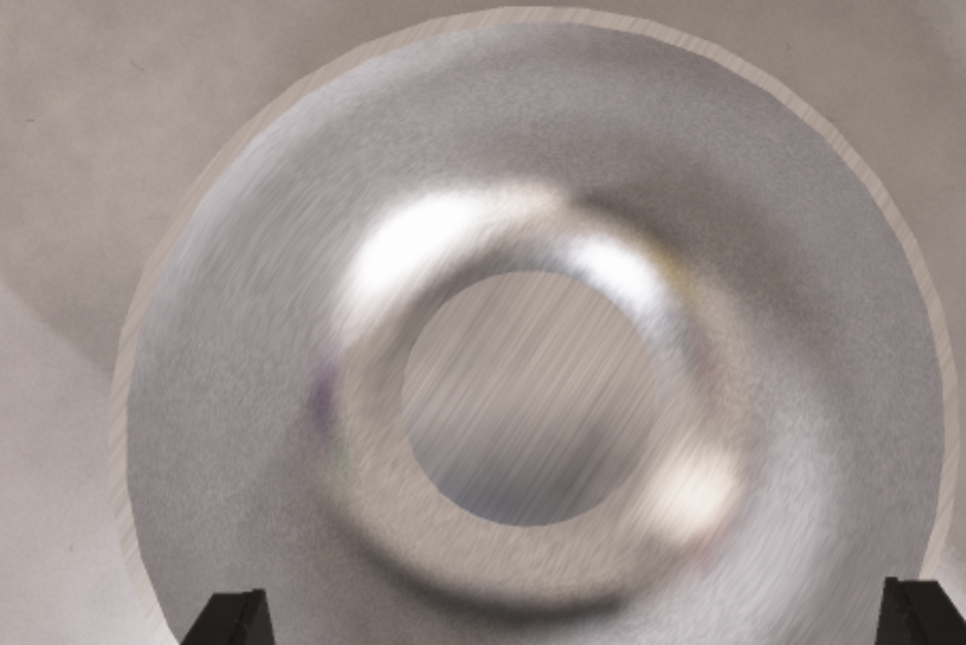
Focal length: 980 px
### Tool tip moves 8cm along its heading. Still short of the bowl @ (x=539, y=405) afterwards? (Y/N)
Y

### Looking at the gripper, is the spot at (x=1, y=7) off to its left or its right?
With respect to the fingers, the spot at (x=1, y=7) is located on the left.

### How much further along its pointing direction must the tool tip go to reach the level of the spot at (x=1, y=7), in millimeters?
Moving straight along its axis, the tool tip reaches the level of the spot at (x=1, y=7) after 139mm.

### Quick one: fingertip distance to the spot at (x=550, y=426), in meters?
The separation between the fingertips and the spot at (x=550, y=426) measures 0.107m.

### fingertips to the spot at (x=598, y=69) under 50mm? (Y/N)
N

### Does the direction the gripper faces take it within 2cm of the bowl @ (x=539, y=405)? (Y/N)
N

